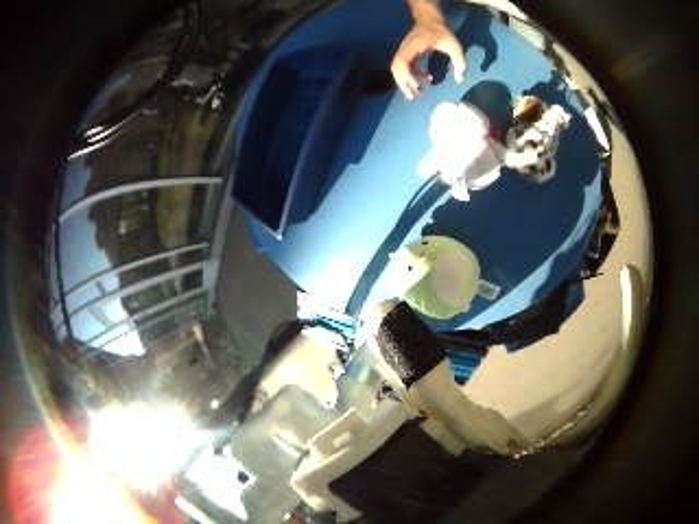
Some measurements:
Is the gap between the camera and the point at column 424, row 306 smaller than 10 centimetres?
No.
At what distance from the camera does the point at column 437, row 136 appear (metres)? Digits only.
0.181
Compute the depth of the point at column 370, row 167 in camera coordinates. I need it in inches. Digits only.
11.6
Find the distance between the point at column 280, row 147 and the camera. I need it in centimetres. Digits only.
36.9
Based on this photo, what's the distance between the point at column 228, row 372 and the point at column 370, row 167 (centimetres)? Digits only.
638.2
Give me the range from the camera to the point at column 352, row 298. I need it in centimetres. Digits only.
39.6
